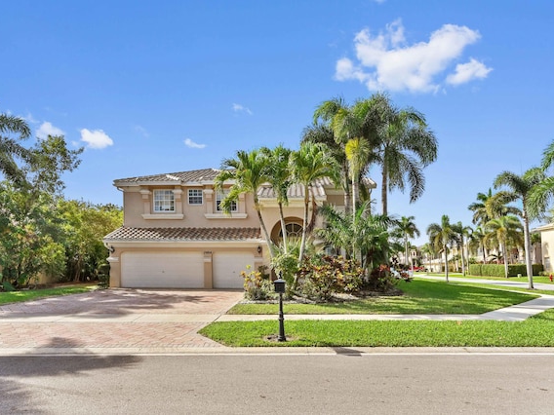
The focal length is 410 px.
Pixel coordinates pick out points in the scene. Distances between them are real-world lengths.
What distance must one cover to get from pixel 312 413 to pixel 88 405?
298 centimetres

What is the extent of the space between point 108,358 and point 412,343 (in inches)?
245

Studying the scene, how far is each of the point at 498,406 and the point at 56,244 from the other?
2386 centimetres

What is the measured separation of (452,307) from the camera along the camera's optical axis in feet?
46.1

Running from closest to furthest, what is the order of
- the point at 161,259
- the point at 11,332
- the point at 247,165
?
the point at 11,332, the point at 247,165, the point at 161,259

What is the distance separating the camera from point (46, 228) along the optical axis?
22987 mm

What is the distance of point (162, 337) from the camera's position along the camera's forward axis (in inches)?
386

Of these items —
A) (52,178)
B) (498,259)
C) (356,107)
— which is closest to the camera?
(356,107)

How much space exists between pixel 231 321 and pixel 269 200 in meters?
11.1

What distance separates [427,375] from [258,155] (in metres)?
11.2

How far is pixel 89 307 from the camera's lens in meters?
15.3

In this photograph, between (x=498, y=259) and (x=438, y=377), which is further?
(x=498, y=259)

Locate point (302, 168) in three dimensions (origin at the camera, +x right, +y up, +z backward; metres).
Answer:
(1.01, 1.53, -15.83)

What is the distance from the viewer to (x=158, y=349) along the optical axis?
28.5 ft

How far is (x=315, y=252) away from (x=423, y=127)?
858 cm

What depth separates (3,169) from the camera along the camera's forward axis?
20604mm

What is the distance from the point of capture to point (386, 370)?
276 inches

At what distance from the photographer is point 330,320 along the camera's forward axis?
11.5 m

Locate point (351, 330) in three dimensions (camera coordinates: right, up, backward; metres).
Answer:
(1.85, -3.05, -10.07)

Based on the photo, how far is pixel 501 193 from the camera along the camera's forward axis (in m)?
27.4

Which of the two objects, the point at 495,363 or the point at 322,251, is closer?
the point at 495,363

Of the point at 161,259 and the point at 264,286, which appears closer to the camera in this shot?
the point at 264,286

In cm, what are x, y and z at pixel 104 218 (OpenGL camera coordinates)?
(-1211, -79, -2932)
